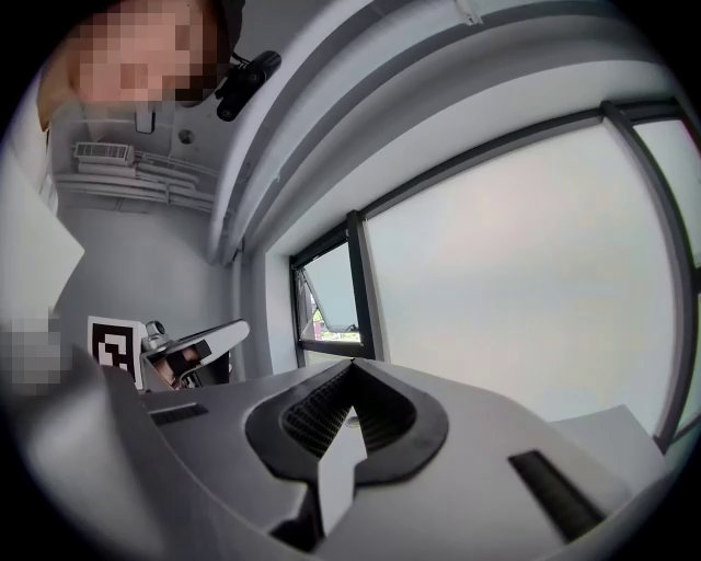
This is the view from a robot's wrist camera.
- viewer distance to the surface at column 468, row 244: 64.6 cm.
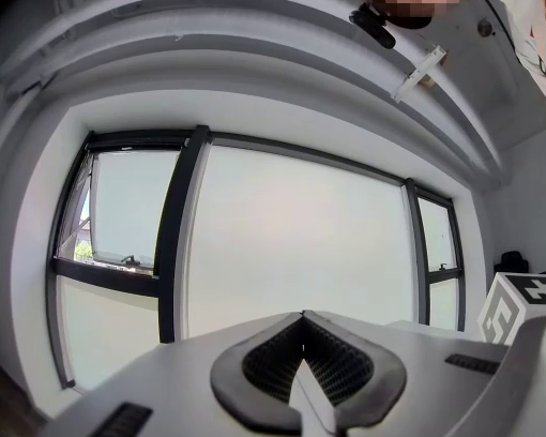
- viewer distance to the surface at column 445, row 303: 88.7 cm.
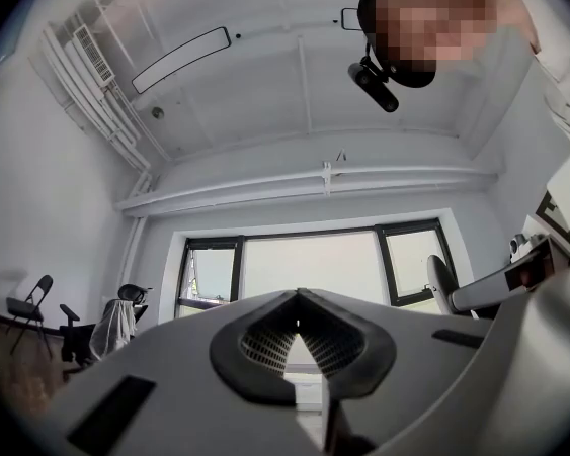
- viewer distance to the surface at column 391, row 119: 162.1 cm.
